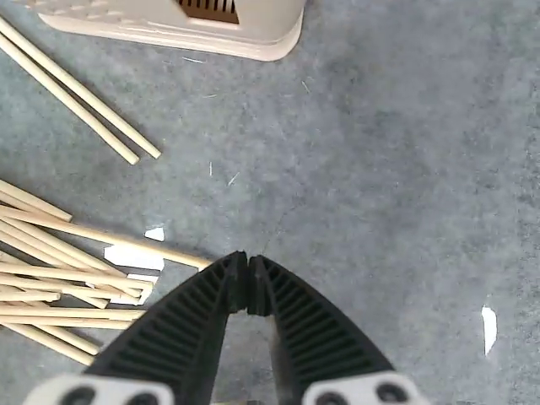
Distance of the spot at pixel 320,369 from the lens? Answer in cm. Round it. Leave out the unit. 8
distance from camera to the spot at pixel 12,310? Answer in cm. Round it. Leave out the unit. 23
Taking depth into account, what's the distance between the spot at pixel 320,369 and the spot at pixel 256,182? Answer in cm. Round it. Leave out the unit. 16
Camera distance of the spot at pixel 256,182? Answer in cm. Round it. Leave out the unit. 23
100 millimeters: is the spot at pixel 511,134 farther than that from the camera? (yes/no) yes
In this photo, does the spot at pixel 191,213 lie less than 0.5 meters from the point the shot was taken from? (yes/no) yes
